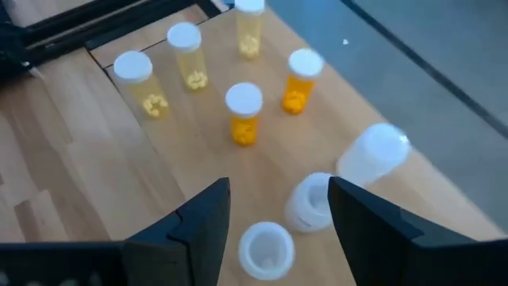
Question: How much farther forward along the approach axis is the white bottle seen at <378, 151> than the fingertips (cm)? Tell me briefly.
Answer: 6.6 centimetres in the pointing direction.

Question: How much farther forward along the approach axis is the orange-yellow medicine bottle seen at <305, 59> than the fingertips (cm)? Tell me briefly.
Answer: 11.5 centimetres in the pointing direction.

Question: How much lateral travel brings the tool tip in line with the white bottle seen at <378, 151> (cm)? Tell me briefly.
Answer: Around 7.0 centimetres right.

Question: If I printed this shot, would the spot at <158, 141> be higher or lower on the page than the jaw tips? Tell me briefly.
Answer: In the shot, the spot at <158, 141> appears higher than the jaw tips.

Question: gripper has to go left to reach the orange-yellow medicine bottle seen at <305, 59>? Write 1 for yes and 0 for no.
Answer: 0

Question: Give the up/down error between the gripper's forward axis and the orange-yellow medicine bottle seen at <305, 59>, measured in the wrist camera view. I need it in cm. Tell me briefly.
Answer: Shift 4.6 centimetres up to line up.

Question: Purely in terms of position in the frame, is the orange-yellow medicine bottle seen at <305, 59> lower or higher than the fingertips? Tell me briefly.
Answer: In the frame, the orange-yellow medicine bottle seen at <305, 59> appears higher than the fingertips.

